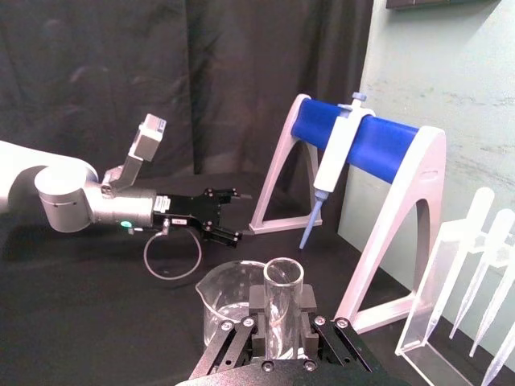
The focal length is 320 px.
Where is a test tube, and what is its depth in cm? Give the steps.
Location: (283, 273)
Edges: (265, 308), (300, 308)
Apparent size = 300 - 265 = 35 px
Physical size ≈ 1.6 cm
Distance from the camera = focal length * physical size / apparent size = 320 * 1.6 / 35 = 14.6 cm
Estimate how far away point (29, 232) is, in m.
0.58
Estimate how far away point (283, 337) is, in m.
0.14
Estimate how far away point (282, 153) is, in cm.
59.3
